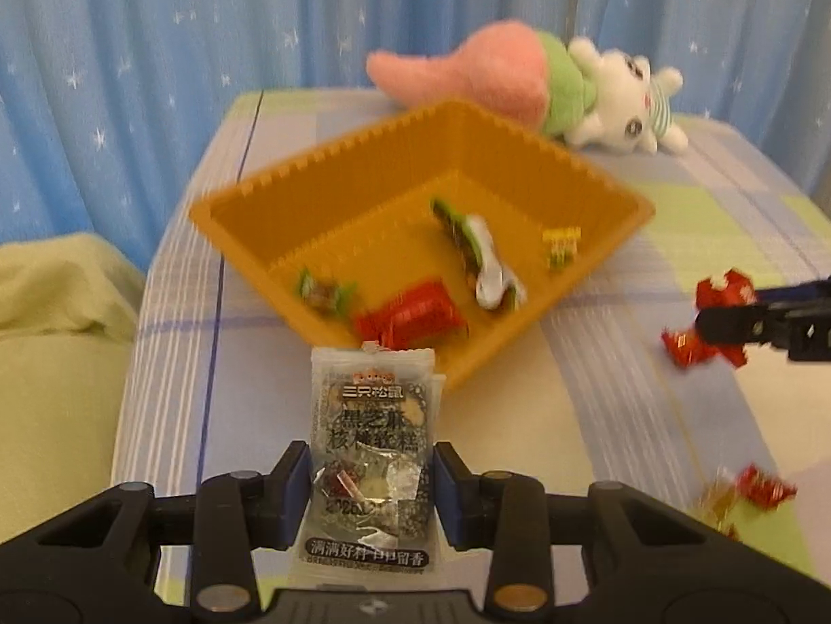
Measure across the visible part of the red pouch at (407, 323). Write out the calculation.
Real size ≈ 5.4 cm
Edges: (374, 342), (451, 299)
Size in pixels = √((451 − 374)² + (342 − 299)²) = 88 px
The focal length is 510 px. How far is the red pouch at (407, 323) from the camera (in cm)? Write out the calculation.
Distance from the camera = focal length × real size / size in pixels = 510 × 5.4 / 88 = 31.3 cm
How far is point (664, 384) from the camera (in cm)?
30.8
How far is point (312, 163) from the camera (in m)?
0.36
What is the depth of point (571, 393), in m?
0.30
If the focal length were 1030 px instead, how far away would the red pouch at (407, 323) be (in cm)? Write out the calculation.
Distance from the camera = focal length × real size / size in pixels = 1030 × 5.4 / 88 = 63.2 cm
